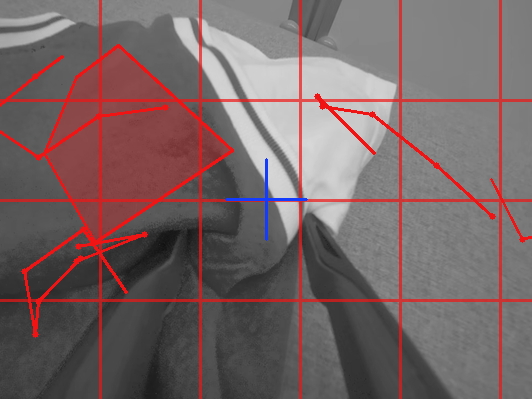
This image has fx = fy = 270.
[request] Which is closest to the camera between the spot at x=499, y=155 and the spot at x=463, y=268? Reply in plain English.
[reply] Between the spot at x=499, y=155 and the spot at x=463, y=268, the lens is nearest to the spot at x=463, y=268.
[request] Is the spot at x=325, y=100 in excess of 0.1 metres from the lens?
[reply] yes
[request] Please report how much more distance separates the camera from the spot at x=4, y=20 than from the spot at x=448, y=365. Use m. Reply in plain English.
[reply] The depth offset of the spot at x=4, y=20 relative to the spot at x=448, y=365 is 0.031 metres.
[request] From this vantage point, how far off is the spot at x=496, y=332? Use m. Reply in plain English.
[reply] The spot at x=496, y=332 has a depth from the camera of 0.117 metres.
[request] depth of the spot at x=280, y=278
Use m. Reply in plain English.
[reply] The distance between the lens and the spot at x=280, y=278 is 0.102 metres.
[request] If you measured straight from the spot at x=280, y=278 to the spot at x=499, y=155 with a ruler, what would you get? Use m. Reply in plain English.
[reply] A straight line from the spot at x=280, y=278 to the spot at x=499, y=155 would be 0.173 metres long.
